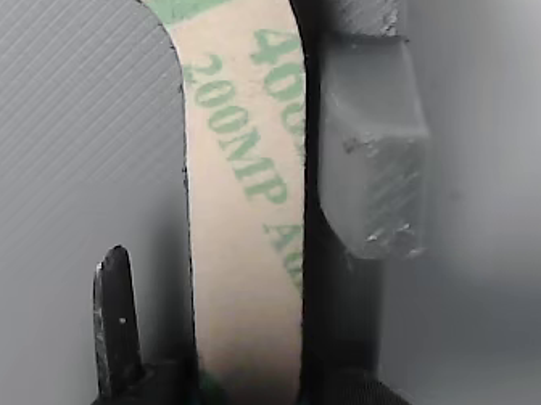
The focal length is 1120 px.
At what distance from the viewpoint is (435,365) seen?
192mm

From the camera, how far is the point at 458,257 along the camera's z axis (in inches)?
7.11

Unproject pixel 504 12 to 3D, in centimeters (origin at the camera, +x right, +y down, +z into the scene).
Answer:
(3.4, -2.8, 15.9)

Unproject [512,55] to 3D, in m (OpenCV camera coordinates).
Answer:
(0.036, -0.022, 0.162)

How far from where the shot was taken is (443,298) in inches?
7.28

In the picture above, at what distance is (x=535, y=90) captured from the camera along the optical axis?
165mm

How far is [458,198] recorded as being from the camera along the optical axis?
175mm

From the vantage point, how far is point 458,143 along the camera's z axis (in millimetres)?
170

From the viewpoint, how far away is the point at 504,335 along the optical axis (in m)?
0.189

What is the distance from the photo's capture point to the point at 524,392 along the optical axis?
0.196 m

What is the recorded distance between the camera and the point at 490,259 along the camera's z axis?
0.593 ft

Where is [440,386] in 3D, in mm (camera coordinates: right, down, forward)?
(30, 33, 195)

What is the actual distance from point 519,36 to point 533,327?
0.179ft
